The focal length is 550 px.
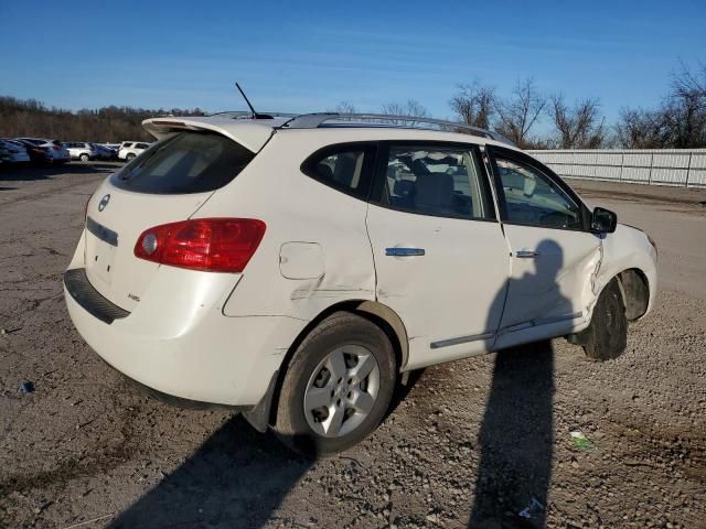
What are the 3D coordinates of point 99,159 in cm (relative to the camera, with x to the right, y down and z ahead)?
(-2146, -893, 4628)

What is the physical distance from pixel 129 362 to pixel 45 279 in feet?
13.9

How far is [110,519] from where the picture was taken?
243 cm

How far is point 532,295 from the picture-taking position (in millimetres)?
3734

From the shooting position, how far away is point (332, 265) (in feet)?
8.88

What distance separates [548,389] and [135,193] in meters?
3.06

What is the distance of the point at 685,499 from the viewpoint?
2.78 meters

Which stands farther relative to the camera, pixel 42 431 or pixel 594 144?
pixel 594 144

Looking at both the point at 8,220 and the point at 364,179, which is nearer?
the point at 364,179

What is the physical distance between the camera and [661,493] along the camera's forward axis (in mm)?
2832

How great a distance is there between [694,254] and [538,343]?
20.7 feet

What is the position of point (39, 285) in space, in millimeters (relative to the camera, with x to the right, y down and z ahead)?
(-3332, 228, 5797)

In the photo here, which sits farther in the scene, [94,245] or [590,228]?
[590,228]

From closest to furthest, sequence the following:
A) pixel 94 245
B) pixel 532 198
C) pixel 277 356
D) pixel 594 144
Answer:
pixel 277 356
pixel 94 245
pixel 532 198
pixel 594 144

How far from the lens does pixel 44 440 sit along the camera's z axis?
117 inches

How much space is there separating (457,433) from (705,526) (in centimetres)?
129

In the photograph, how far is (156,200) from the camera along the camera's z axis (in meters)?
2.73

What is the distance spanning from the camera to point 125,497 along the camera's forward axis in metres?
2.57

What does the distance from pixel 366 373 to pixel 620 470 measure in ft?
4.95

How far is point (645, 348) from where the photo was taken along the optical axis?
4.83 meters

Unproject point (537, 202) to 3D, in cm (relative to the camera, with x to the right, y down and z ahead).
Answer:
(134, -45, 395)

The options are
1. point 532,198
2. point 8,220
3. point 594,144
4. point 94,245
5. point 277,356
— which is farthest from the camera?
point 594,144

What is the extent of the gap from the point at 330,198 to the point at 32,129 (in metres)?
85.8
